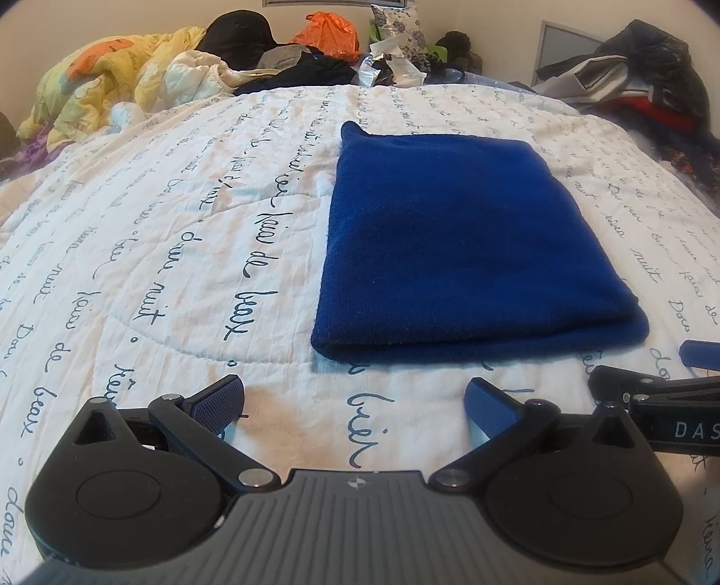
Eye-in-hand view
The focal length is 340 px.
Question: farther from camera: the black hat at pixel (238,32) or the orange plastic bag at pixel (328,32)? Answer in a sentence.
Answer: Between the black hat at pixel (238,32) and the orange plastic bag at pixel (328,32), the object deeper in the scene is the orange plastic bag.

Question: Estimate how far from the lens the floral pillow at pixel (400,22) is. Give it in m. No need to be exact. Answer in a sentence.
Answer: Relative to the camera, the floral pillow at pixel (400,22) sits at a depth of 1.86 m.

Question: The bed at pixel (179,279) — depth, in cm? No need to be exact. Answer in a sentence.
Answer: The bed at pixel (179,279) sits 21 cm from the camera.

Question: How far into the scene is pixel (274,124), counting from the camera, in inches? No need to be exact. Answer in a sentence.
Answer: The range from the camera to pixel (274,124) is 18 in.

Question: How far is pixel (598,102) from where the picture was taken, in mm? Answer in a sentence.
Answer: From where the picture was taken, pixel (598,102) is about 1101 mm away.

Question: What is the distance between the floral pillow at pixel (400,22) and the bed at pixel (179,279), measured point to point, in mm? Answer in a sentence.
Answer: The 3D distance between the floral pillow at pixel (400,22) and the bed at pixel (179,279) comes to 2706 mm.

